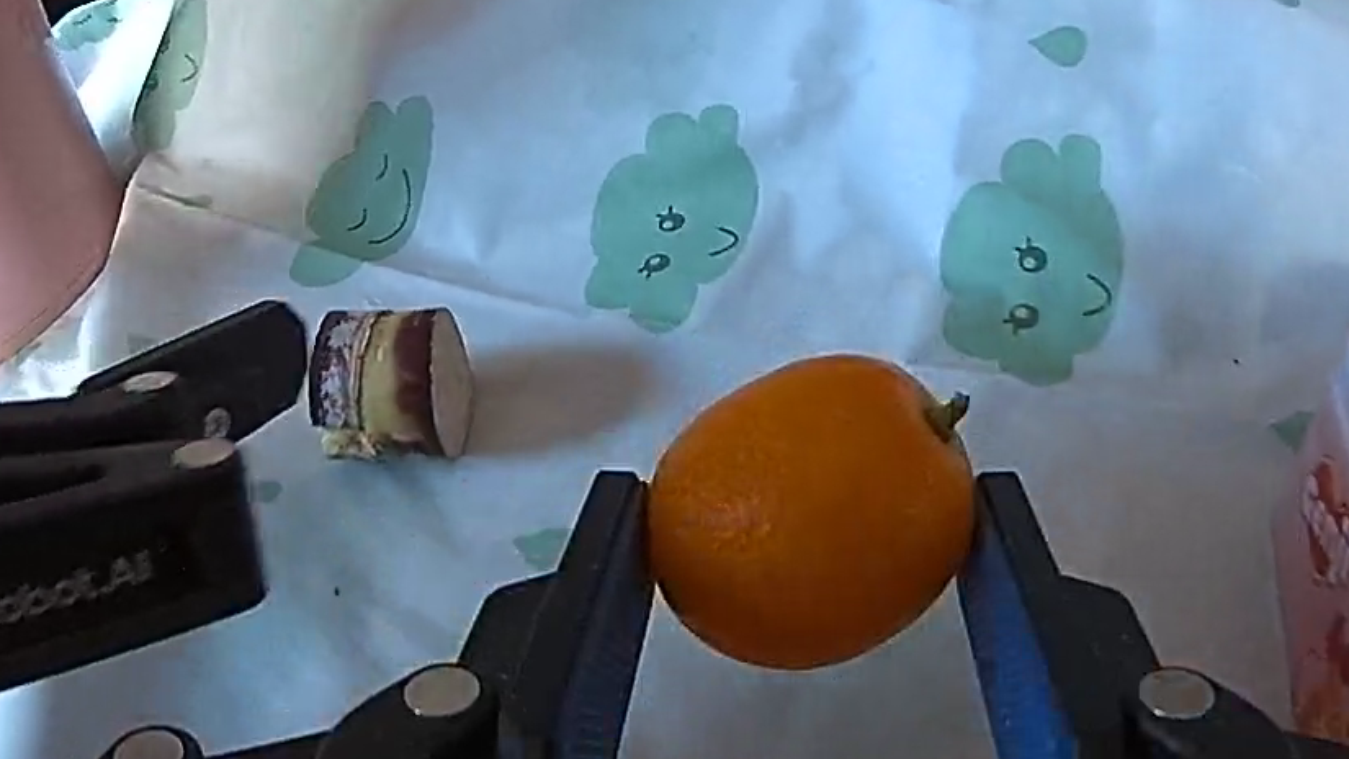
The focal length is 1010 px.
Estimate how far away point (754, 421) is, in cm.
11.1
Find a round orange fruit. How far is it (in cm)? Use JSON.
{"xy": [808, 506], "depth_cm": 10.3}
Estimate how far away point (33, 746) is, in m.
0.135
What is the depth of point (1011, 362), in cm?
22.0
